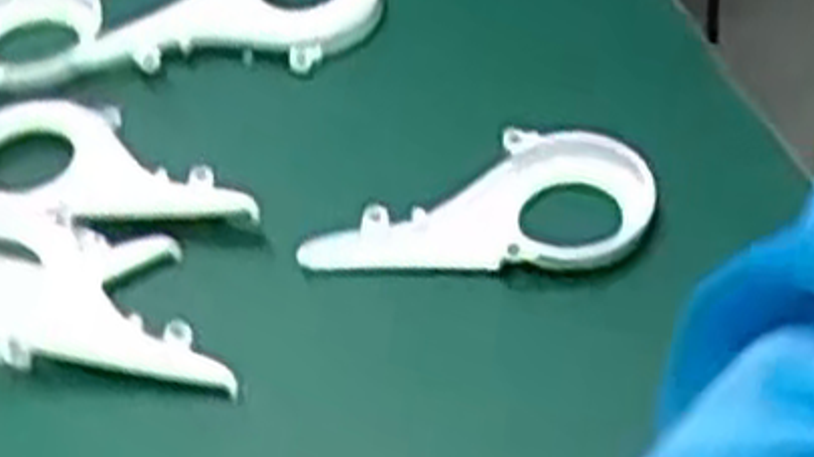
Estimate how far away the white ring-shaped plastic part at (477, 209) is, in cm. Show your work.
Opposite edges: (299, 245), (638, 245)
Real size ≈ 9.4 cm
Size in pixels = 638 − 299 = 339 px
Focal length ≈ 1570 px
Distance = focal length × real size / size in pixels = 1570 × 9.4 / 339 = 43.5 cm
